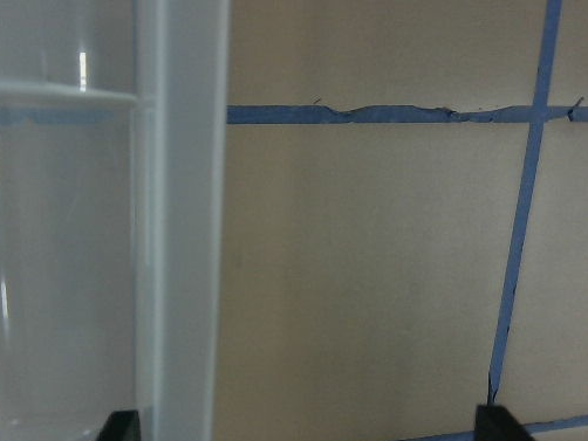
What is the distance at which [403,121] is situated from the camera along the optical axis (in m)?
0.327

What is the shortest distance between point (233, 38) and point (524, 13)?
0.569 ft

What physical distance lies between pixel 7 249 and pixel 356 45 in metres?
0.227

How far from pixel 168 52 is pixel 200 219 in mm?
95

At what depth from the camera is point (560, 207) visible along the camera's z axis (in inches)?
14.66

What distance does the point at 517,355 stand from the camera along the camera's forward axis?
40.2 centimetres

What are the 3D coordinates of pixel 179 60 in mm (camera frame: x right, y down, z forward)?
(-61, -86, 288)

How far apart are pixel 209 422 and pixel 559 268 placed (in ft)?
0.866

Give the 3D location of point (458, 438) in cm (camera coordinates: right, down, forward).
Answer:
(12.4, 16.4, 41.2)

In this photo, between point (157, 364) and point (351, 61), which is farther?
point (157, 364)

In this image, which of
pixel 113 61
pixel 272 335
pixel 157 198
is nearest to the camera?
pixel 113 61

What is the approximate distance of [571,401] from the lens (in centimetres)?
42.8

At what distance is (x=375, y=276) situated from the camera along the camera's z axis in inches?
13.97

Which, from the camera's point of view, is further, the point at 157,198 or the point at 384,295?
the point at 384,295

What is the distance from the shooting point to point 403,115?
1.071ft

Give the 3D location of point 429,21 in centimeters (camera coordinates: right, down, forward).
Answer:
(7.7, -11.4, 31.3)

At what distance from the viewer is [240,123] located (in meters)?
0.305

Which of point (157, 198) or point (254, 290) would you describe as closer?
point (157, 198)

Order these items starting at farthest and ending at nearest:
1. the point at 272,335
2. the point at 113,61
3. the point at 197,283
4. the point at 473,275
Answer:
the point at 473,275 > the point at 272,335 > the point at 197,283 > the point at 113,61

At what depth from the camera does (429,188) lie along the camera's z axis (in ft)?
1.133

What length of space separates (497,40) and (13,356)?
34.2cm

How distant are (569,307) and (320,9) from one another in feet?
0.907

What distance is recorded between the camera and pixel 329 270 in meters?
0.346
